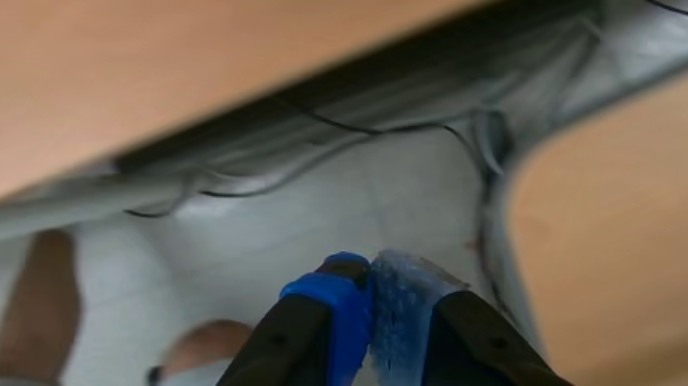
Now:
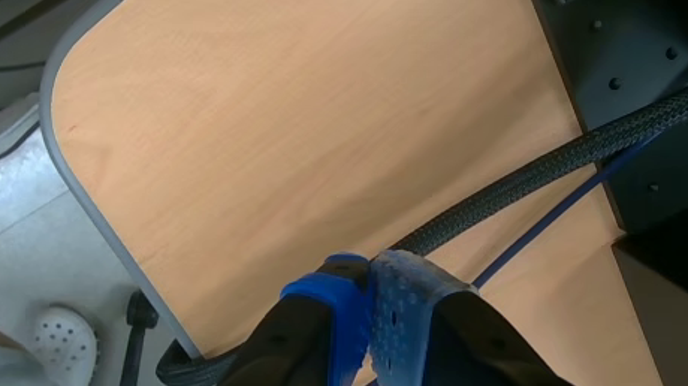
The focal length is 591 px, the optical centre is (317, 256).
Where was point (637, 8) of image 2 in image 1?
out of view
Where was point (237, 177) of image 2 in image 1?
[651, 273]
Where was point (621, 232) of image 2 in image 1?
out of view
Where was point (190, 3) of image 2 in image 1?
[657, 127]
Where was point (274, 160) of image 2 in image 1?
out of view
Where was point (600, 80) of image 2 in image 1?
out of view
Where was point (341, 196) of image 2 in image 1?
out of view
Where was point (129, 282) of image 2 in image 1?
hidden
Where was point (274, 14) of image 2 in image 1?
out of view
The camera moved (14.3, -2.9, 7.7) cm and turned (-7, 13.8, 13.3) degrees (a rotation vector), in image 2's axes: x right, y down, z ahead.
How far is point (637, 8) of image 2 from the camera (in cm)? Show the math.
Match in image 1: out of view, so can't triangulate
Depth by eye ~ 27.5 cm
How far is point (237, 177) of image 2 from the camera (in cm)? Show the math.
Match in image 1: (651, 273)
Lens distortion: small
With the camera's turn undone = (651, 273) rotated by (7, -13.8, -13.3) degrees = (474, 147)
Parallax in x = 474 - 237 = 237 px
Pixels from centre = 474 - 317 = 157 px
Depth = (focal length * move right - pixels from centre * move ahead) / parallax = (591 * 14.3 - 157 * 7.7) / 237 = (8451.3 - 1208.9) / 237 = 7242.4 / 237 = 30.6 cm
